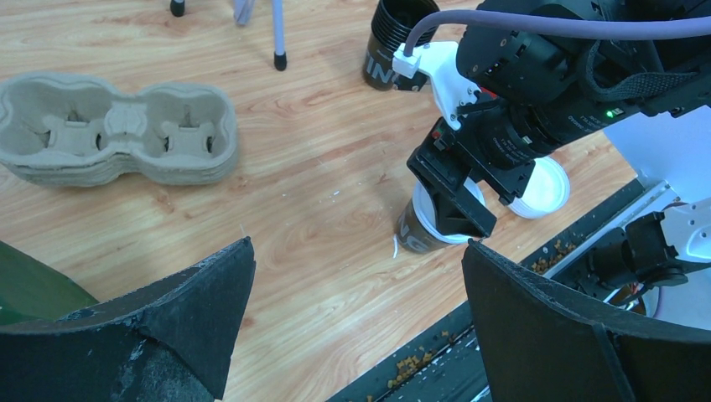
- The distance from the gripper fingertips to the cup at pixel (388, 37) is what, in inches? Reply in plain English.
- Distance from the fingertips to the cup at pixel (388, 37): 16.6 inches.
